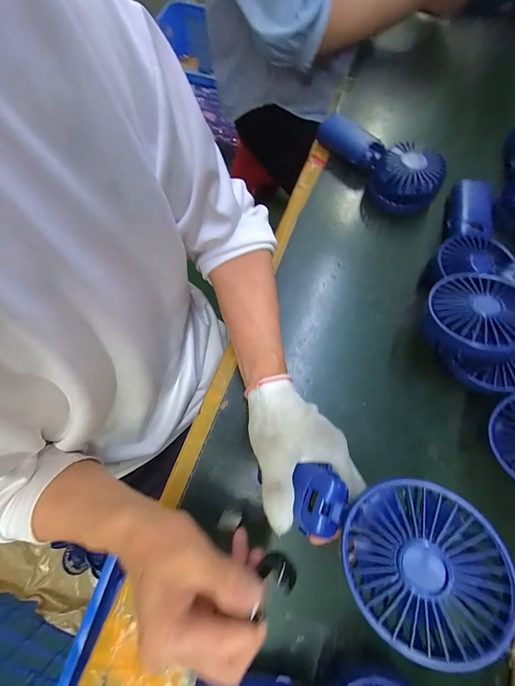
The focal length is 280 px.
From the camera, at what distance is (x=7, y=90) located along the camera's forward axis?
0.390 feet

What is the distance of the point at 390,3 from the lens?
458 mm

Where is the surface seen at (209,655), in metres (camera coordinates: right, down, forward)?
(-0.030, 0.193, 0.172)

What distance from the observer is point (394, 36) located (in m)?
0.439

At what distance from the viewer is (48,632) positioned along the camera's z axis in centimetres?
73.6

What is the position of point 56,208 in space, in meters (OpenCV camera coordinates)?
(-0.108, -0.072, 0.149)

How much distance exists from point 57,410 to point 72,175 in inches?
8.09

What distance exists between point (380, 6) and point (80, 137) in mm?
627

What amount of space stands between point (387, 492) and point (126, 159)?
26.1 centimetres

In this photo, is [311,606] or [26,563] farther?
[26,563]

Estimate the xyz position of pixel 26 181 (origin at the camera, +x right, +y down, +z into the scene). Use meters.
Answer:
(-0.111, -0.078, 0.135)

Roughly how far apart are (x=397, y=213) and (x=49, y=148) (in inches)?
14.49

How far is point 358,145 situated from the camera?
0.377m

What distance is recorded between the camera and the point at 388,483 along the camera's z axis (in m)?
0.180

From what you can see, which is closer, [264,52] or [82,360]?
[82,360]

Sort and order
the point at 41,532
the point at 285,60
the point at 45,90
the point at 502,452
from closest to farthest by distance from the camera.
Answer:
1. the point at 45,90
2. the point at 502,452
3. the point at 41,532
4. the point at 285,60

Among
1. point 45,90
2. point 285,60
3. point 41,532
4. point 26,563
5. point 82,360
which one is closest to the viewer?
point 45,90

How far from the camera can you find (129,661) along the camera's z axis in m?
0.248

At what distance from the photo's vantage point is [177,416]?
16.31 inches

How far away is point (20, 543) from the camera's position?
87.0 cm

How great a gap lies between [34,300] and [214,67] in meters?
0.729

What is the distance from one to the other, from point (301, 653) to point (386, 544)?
0.180 metres

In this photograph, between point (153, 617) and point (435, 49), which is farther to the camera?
point (435, 49)
